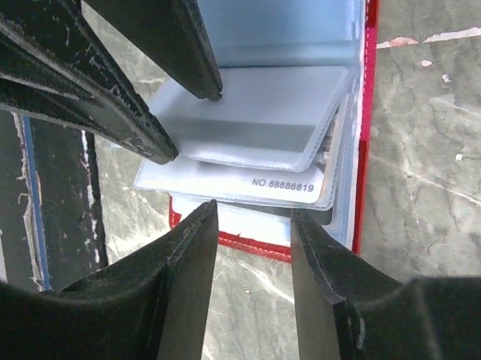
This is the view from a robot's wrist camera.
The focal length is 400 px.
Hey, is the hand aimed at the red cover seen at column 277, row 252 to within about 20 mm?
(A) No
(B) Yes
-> (A)
